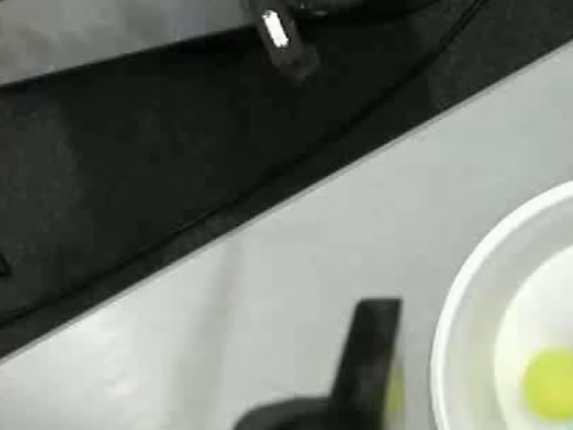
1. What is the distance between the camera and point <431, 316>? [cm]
Point <431, 316> sits about 57.4 centimeters away.
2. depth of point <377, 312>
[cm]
Looks like 15.0 centimeters.
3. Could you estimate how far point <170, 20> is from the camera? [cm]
Close to 57.6 centimeters.
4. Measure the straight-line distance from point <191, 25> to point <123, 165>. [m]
Looks like 0.810 meters.
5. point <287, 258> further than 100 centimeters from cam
nope
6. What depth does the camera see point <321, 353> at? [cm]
Looks like 58.3 centimeters.
